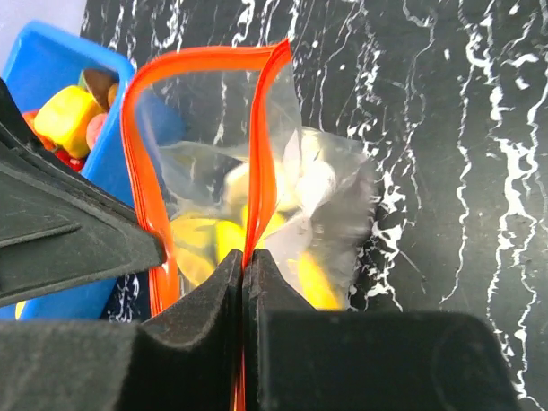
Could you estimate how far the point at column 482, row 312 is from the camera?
30.7 centimeters
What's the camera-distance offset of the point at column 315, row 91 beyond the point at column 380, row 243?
6.7 centimeters
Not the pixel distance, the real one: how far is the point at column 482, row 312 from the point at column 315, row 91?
26.7 centimeters
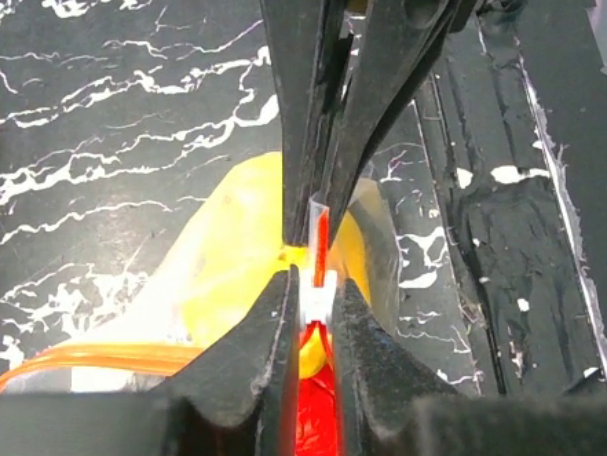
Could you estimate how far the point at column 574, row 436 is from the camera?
3.2 centimeters
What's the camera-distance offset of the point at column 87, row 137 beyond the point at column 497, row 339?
8.7 centimeters
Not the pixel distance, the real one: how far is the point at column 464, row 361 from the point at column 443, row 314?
3.2 centimeters
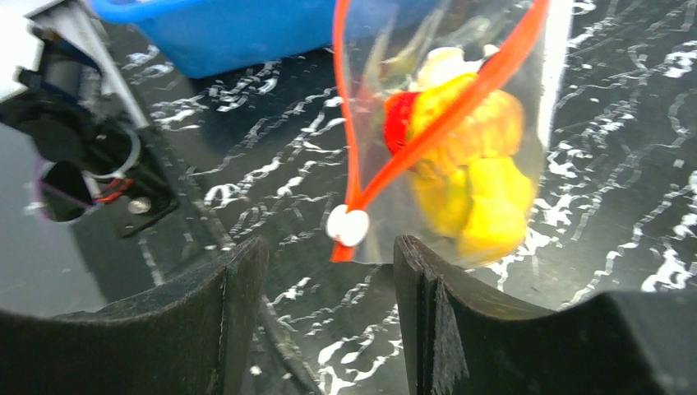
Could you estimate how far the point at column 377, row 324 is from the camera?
32.0 centimeters
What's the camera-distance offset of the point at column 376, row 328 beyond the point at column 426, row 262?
20.9 centimeters
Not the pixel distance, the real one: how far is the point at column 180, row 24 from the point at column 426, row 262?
36.8 centimeters
